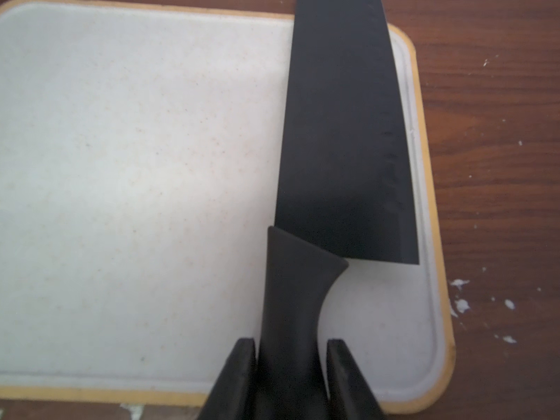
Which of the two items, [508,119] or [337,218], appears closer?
[337,218]

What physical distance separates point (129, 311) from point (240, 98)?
11.7 centimetres

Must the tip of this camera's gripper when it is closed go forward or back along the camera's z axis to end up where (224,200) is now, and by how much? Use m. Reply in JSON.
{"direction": "forward", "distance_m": 0.025}

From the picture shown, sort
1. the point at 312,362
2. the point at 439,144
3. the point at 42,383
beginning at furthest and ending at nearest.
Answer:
the point at 439,144
the point at 42,383
the point at 312,362

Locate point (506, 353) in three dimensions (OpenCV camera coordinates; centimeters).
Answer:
(10.6, 6.3, 11.0)

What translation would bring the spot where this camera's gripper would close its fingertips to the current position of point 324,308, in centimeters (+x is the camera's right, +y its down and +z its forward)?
(2.0, -0.8, 1.4)

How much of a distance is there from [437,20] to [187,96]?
18.3cm

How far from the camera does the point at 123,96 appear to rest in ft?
0.44

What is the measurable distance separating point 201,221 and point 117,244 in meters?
0.04

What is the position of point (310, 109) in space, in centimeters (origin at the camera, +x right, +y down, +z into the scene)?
(1.8, -5.3, 13.4)

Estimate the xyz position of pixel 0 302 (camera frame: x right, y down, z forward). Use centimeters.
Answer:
(-12.4, 3.8, 10.4)

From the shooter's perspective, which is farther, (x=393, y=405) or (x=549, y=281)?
(x=549, y=281)

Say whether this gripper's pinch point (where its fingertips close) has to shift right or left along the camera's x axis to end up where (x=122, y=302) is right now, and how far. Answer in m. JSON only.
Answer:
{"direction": "left", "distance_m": 0.072}

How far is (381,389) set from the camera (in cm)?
10.1

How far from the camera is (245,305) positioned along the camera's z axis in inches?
4.24

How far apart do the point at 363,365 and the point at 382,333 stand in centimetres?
1.6

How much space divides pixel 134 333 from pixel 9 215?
0.08m

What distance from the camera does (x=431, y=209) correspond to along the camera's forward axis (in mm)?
125

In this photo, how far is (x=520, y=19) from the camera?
17.4 centimetres

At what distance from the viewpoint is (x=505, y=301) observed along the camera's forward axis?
0.12 m

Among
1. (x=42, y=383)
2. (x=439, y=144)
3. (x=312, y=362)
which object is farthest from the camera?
(x=439, y=144)

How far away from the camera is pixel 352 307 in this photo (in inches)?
4.32

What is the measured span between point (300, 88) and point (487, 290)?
5.51 inches

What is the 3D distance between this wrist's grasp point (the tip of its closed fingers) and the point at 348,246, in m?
0.05

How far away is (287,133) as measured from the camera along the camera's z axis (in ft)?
0.42

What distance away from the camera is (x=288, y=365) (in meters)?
0.07
